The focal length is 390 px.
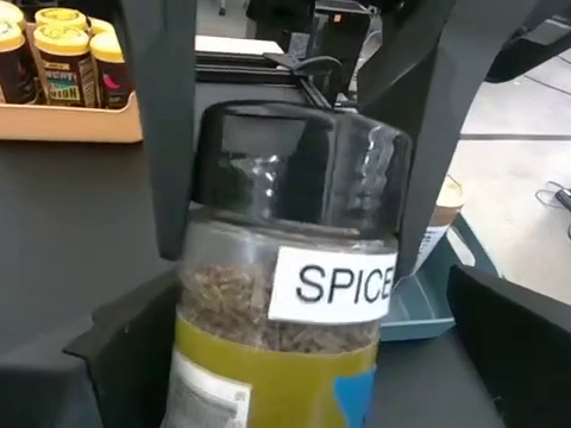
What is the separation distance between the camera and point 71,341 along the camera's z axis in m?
0.062

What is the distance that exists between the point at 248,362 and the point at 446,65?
7.9 centimetres

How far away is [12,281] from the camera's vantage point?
0.306 m

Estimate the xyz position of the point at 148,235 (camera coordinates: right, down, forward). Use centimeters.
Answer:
(-13.0, 2.1, 36.6)

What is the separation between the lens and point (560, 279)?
1.758m

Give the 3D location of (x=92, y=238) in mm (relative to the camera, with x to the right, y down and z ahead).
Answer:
(-176, 22, 351)

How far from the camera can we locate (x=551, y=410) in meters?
0.070

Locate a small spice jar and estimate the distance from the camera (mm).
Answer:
[286,296], 64 mm

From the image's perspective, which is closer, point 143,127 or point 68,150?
point 143,127

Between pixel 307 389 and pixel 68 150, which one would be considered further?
pixel 68 150

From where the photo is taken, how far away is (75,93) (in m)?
0.407

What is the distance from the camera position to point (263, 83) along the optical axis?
63.4 centimetres

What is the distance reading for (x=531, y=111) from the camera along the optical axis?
3223 millimetres

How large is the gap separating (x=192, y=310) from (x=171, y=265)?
28.9 cm

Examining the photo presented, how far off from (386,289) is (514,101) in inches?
154.49

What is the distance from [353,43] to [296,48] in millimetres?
570

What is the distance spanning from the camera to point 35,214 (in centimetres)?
35.7

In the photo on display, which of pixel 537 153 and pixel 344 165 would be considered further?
pixel 537 153
